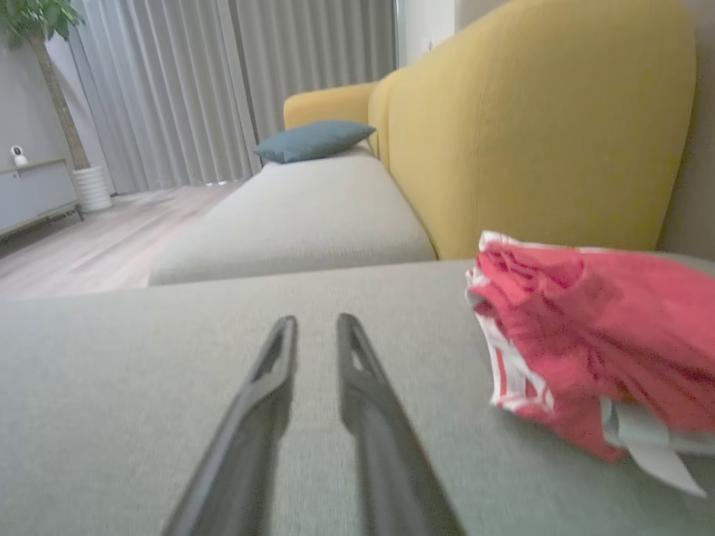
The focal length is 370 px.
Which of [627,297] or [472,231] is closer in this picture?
[627,297]

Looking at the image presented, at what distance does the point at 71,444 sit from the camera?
0.220m

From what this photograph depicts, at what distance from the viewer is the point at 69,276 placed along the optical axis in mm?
1611

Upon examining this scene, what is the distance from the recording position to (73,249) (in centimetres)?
204.3

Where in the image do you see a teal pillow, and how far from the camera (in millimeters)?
[312, 139], 1722 millimeters

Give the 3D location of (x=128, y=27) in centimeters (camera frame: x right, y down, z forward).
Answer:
(-207.7, -220.6, 322.2)

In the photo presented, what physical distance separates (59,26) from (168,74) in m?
0.953

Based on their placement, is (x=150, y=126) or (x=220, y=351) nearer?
(x=220, y=351)

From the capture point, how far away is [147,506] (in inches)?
7.21

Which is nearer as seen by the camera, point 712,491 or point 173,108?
point 712,491

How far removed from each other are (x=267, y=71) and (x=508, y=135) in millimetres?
3515

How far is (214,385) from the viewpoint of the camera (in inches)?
10.47

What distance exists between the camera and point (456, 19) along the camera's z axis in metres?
1.643

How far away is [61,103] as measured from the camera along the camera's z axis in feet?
9.296

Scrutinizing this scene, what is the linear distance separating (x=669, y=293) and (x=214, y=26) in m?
4.007

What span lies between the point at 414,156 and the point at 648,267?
727mm

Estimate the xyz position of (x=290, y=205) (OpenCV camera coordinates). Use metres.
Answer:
(-0.156, -0.147, 0.860)

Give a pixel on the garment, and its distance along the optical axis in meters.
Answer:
(618,334), 0.178 meters

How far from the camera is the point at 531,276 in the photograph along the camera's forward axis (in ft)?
0.701
